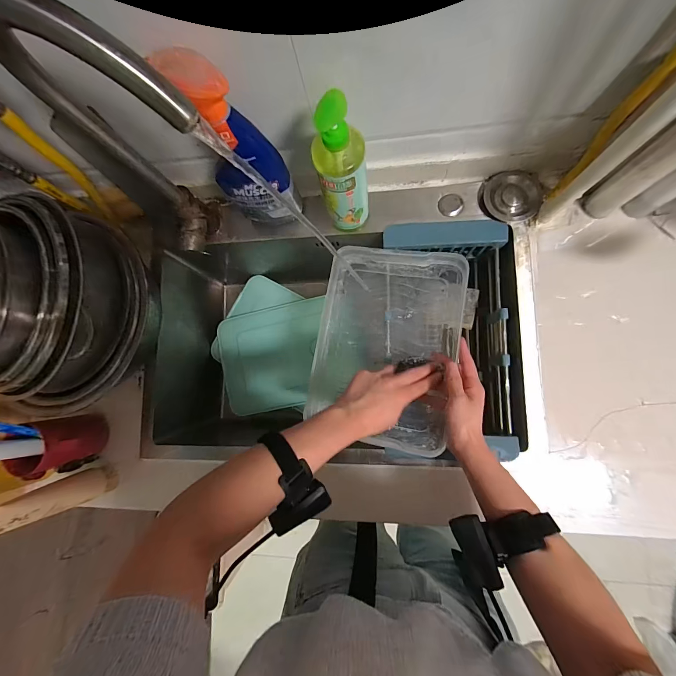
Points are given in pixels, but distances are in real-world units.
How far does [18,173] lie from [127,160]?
145 millimetres

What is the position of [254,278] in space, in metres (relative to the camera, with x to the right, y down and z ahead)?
(-0.191, -0.136, 0.709)

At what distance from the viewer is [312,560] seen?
474 millimetres

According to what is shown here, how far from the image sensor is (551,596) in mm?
300

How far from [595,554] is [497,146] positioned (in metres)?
1.49

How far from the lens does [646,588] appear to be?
1082 mm

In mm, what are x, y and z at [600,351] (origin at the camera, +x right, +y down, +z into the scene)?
(496, 25, 590)

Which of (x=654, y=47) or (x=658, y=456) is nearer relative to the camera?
(x=654, y=47)

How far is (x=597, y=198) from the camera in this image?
456mm

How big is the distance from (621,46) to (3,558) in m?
1.13

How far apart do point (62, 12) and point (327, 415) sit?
0.39 meters

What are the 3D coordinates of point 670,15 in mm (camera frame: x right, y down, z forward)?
(310, -300, 290)

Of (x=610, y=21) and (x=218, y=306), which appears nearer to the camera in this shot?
(x=610, y=21)

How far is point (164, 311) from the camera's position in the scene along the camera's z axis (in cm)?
57.4

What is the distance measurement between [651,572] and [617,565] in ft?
0.30

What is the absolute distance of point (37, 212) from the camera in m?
0.39

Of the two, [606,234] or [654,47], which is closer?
[654,47]

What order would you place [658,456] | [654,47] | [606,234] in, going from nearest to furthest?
[654,47] < [658,456] < [606,234]

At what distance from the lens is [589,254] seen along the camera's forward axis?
21.72 inches

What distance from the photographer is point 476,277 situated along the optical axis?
571mm

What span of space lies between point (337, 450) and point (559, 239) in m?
0.48

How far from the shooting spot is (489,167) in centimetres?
48.2

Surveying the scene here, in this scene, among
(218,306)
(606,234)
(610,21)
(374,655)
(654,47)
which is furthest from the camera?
(218,306)
